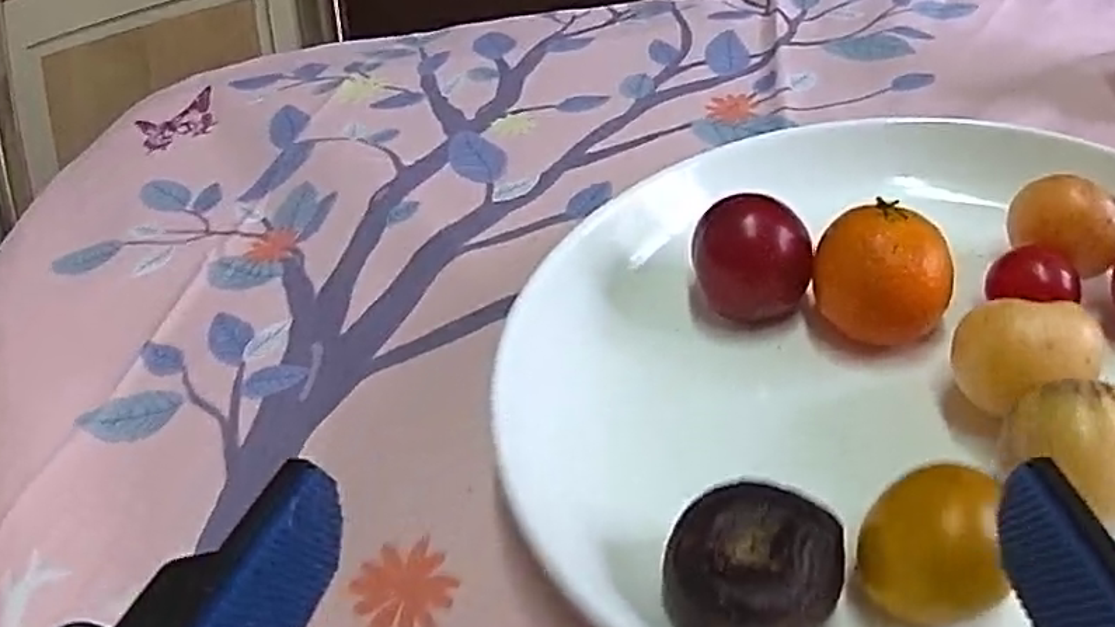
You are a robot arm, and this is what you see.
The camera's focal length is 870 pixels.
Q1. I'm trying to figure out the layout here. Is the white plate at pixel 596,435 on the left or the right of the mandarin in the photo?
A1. Left

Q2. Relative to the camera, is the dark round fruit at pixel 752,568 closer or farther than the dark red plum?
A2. Closer

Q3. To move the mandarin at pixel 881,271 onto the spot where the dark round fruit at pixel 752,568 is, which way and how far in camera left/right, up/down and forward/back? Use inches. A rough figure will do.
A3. Left: 2 inches / down: 2 inches / back: 3 inches

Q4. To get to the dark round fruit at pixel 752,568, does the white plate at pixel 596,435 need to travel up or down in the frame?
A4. Down

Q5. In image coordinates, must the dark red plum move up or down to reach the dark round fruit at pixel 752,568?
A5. Down

